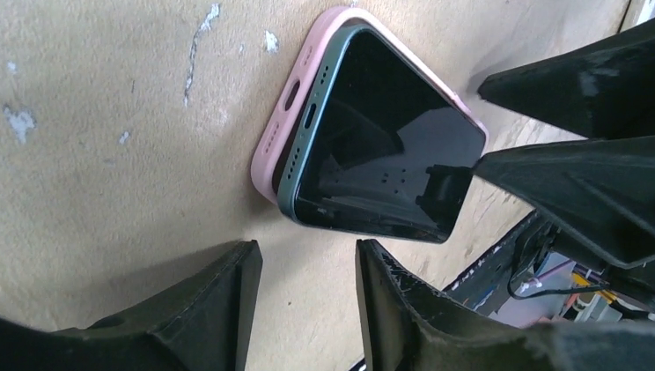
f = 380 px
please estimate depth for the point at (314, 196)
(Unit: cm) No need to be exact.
Approximately 14 centimetres.
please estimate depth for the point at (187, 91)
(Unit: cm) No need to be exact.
Approximately 11 centimetres.
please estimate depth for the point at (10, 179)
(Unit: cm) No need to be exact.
Approximately 9 centimetres.
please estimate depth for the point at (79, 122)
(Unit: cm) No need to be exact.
Approximately 10 centimetres.
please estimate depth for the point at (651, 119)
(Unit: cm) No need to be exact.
Approximately 18 centimetres.
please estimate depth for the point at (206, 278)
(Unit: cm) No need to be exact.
Approximately 10 centimetres.
